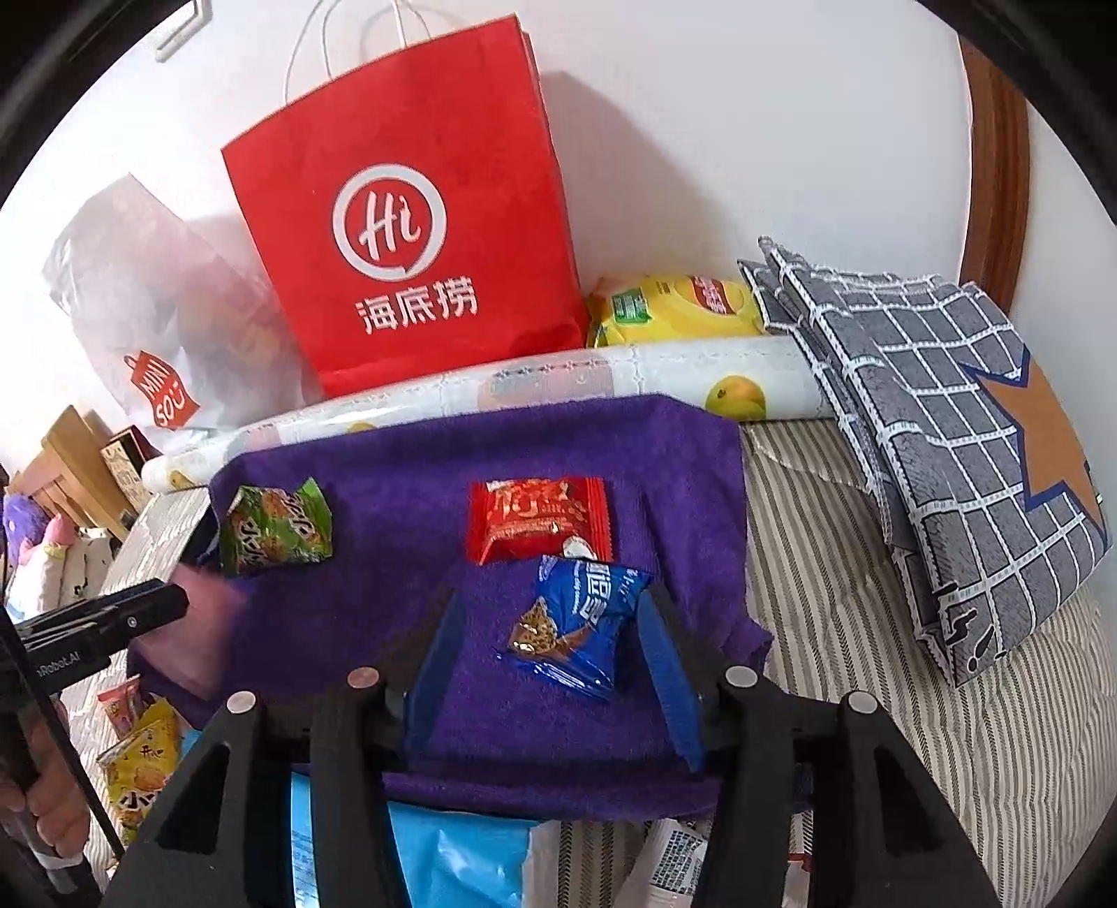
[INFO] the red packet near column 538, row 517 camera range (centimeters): 20
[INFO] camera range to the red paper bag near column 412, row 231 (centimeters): 23
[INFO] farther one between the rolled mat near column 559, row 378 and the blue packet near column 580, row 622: rolled mat
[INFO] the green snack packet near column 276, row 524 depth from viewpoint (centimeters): 22
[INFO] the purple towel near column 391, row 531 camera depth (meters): 0.24
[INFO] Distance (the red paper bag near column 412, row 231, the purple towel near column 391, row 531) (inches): 7
